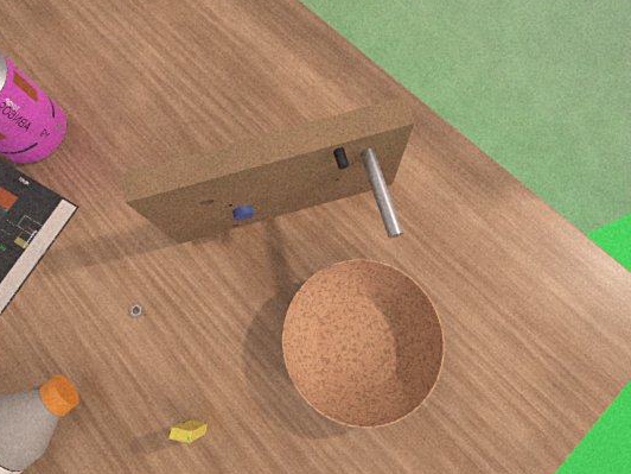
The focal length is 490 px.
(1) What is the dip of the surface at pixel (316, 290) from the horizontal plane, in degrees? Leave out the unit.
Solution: 58
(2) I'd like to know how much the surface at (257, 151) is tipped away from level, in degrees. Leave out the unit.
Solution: 0
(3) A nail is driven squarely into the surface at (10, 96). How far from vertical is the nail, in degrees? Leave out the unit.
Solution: 90
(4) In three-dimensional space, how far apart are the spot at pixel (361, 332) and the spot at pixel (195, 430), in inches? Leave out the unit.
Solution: 6.2
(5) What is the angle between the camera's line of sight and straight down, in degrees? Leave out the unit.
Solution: 14
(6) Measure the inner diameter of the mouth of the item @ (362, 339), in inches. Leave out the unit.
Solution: 5.0
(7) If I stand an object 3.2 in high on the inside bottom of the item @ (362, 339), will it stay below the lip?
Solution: no
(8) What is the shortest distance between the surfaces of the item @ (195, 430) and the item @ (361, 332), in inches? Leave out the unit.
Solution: 3.3
